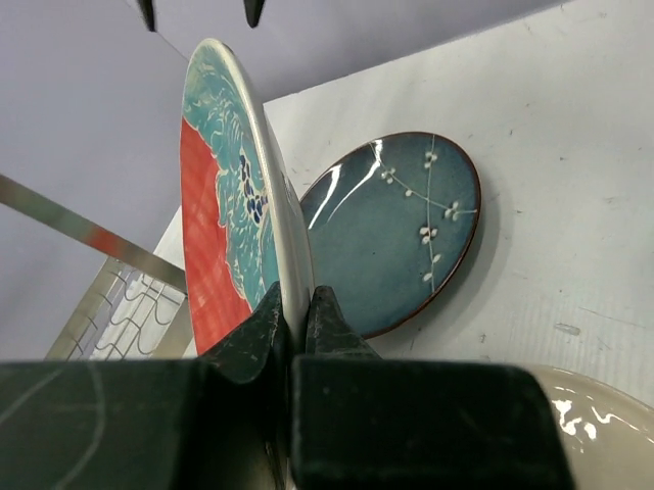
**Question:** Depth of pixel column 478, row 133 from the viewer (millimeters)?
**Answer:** approx. 360 mm

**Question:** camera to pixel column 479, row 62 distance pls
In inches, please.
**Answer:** approx. 15.8 in

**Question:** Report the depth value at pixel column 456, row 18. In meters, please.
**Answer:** approx. 0.480 m

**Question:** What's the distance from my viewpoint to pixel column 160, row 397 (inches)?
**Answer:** approx. 1.3 in

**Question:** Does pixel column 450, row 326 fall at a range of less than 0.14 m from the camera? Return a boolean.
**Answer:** false

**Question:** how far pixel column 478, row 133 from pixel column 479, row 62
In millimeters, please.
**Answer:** approx. 96 mm

